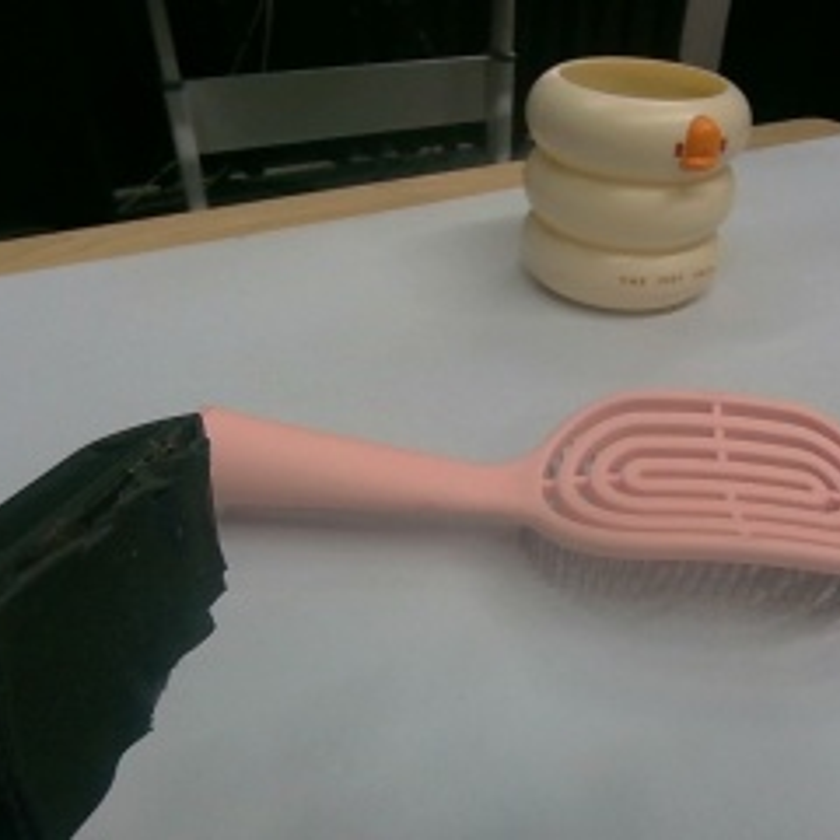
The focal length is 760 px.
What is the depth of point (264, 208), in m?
0.507
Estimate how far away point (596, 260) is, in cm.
35.5
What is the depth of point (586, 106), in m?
0.324
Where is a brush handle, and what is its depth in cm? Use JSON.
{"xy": [285, 467], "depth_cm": 22.8}
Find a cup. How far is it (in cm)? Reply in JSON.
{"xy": [638, 120], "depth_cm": 31.6}
